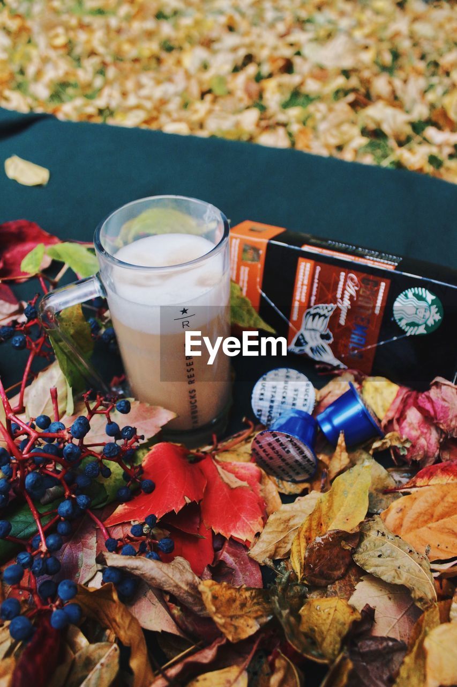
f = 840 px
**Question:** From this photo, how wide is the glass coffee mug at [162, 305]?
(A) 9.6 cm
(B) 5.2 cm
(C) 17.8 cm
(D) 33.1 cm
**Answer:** A

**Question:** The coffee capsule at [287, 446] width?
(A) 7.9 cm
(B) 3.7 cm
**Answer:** B

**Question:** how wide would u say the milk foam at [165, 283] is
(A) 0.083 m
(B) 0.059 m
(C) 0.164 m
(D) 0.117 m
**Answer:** B

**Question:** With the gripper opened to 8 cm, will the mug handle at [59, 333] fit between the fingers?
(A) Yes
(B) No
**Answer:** A

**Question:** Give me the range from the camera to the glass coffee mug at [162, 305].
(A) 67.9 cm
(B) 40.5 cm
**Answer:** B

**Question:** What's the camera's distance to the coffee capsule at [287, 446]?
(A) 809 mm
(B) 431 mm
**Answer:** B

